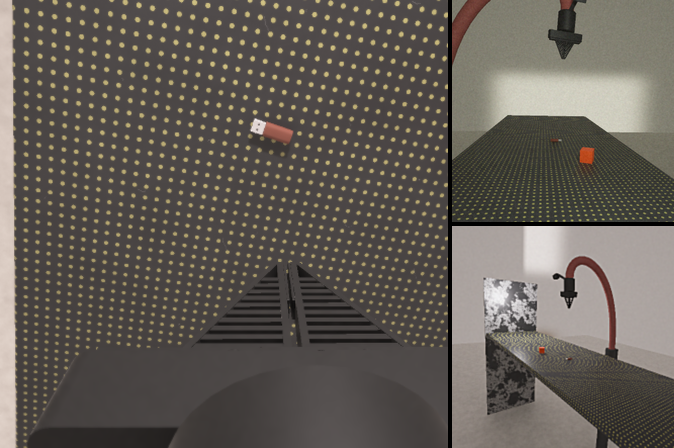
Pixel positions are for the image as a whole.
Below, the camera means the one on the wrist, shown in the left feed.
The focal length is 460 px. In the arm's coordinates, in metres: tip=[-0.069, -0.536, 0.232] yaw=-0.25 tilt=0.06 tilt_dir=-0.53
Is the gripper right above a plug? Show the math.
Plug: pixel (272, 131)
Going straight down, the gripper lands at: (254, 126)
Gap right in the image ≈ 0.017 m
Gap up in the image ≈ -0.003 m
Image right, in the arm's axes = (cos(yaw), sin(yaw)) = (cos(-0.25), sin(-0.25)) = (0.969, -0.247)
Image up, in the arm's axes = (-sin(yaw), cos(yaw)) = (0.247, 0.969)
Move = gap right · image right + gap up · image up = 0.017 · (0.969, -0.247) + (-0.003) · (0.247, 0.969) = (0.016, -0.007) m
New position = tip + move = (-0.069, -0.536) + (0.016, -0.007) = (-0.053, -0.543) m
Length of the move = √(0.016² + (-0.007)²) = 0.017 m
Lined up (within 0.02 m)? 0.017 < 0.02, so yes
